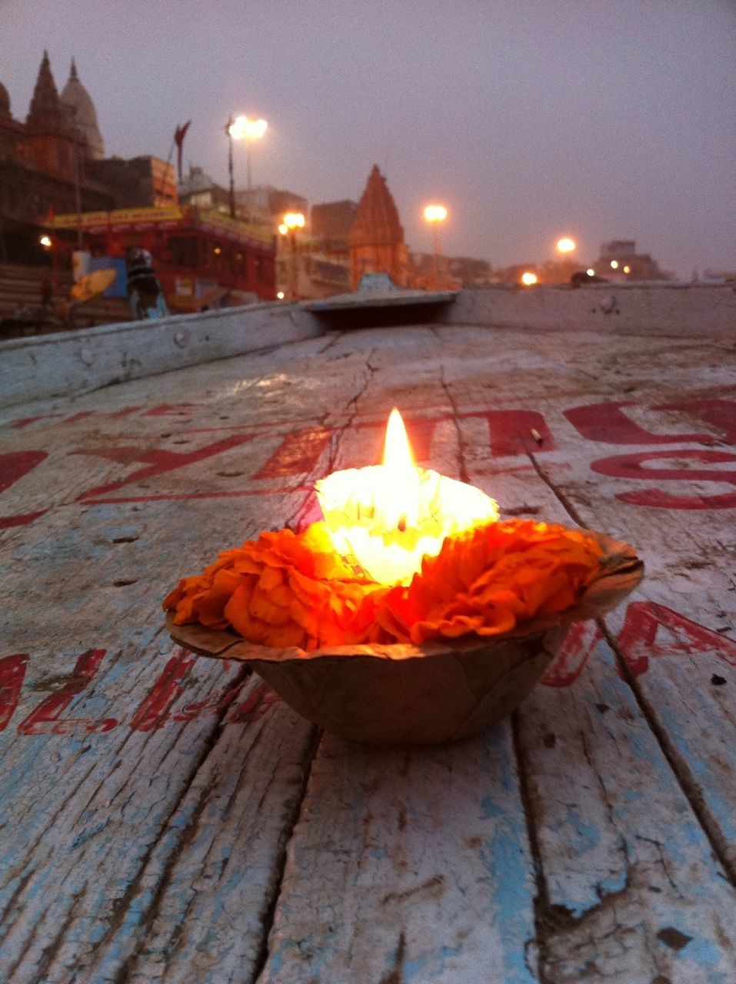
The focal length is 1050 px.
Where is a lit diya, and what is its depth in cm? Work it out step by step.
Pixel: (400, 603)
Edge pixels: (168, 623), (636, 583)
Size in the image = sqrt((636 - 168)**2 + (623 - 583)**2) = 470 px
Real size ~ 10.4 cm
Depth = focal length * real size / size in the image = 1050 * 10.4 / 470 = 23.2 cm
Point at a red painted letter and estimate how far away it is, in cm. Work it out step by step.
Pixel: (63, 701)
Edge pixels: (42, 734), (106, 650)
Size in the image = sqrt((106 - 42)**2 + (734 - 650)**2) = 106 px
Real size ~ 2.8 cm
Depth = focal length * real size / size in the image = 1050 * 2.8 / 106 = 27.7 cm
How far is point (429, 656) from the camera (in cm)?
21.3
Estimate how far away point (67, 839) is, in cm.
23.1
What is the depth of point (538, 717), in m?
0.254
